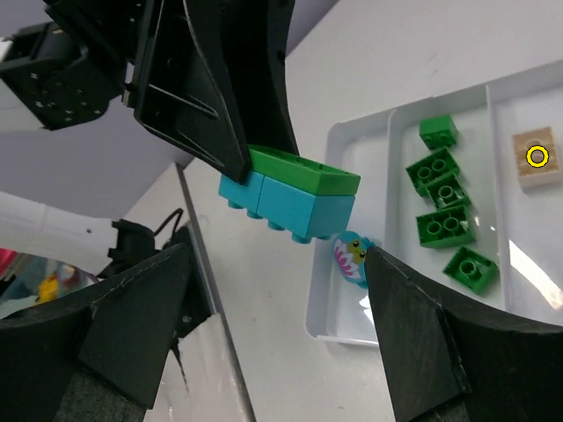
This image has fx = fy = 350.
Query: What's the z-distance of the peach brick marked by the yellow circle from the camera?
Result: 305 mm
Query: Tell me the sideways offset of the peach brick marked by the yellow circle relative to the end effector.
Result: right by 226 mm
